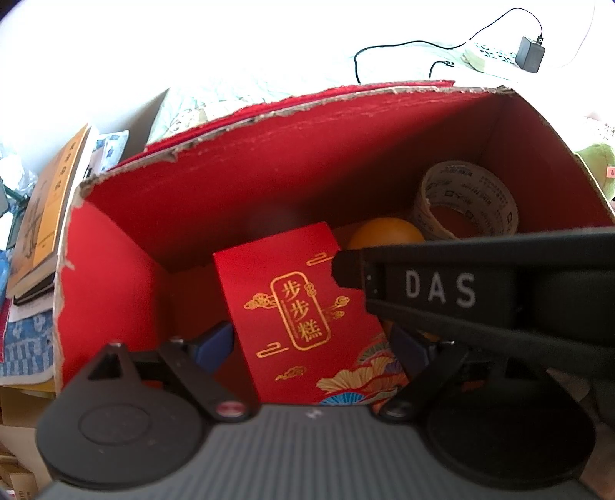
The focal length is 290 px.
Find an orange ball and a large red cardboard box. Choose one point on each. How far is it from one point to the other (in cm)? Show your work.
Orange ball: pixel (381, 231), depth ~ 17.9 cm
Large red cardboard box: pixel (338, 157), depth ~ 17.3 cm
Offset in the image plane ~ 5.4 cm
Depth offset = 17.9 - 17.3 = 0.6 cm
Distance = sqrt(offset in the image plane**2 + depth offset**2) = sqrt(5.4**2 + 0.6**2) = 5.4 cm
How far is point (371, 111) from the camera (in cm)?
14.6
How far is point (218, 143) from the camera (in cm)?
13.6
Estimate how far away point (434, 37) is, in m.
0.419
